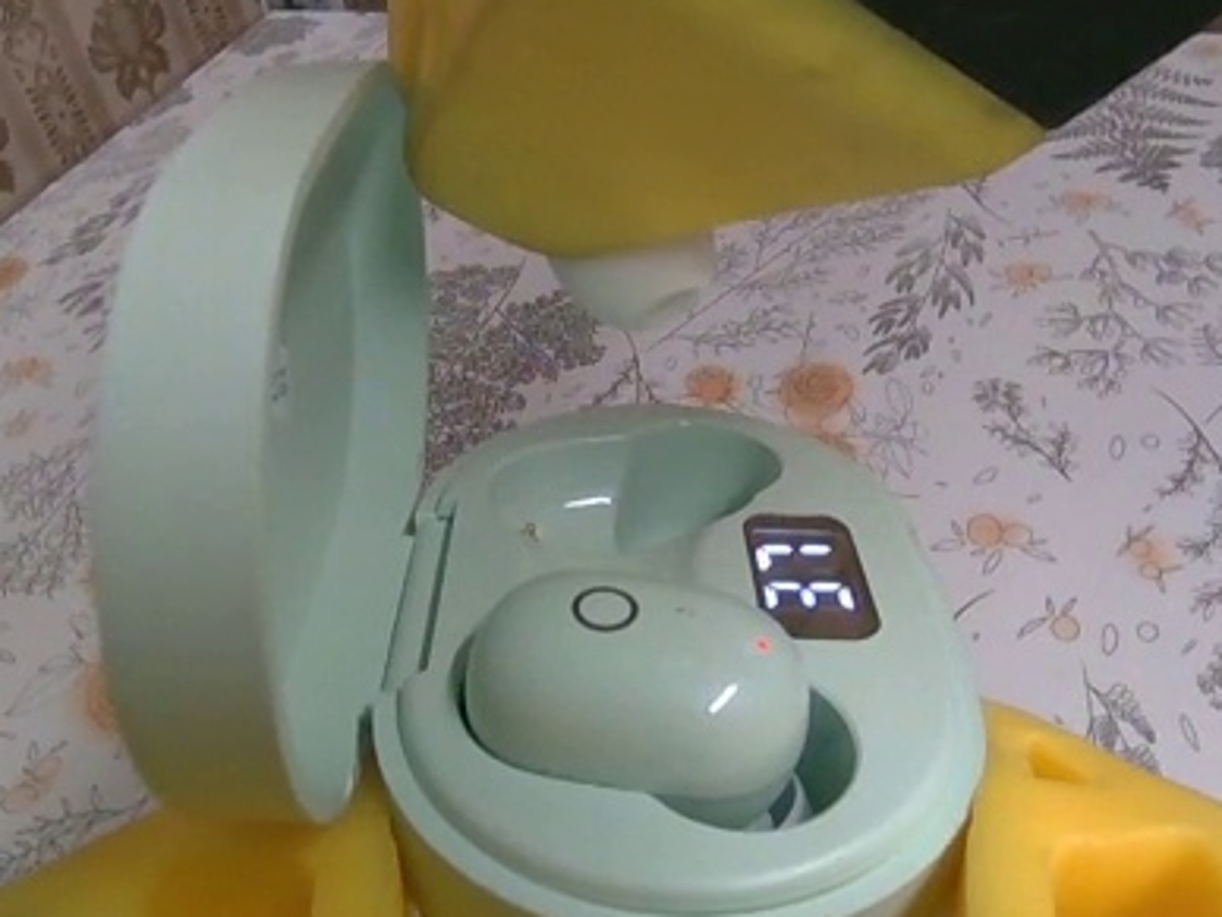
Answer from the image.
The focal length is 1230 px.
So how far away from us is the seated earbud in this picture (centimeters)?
7.3
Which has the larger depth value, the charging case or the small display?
small display
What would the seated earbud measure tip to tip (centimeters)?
2.2
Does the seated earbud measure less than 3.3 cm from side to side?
yes
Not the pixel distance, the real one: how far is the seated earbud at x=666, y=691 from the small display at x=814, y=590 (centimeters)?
1.9
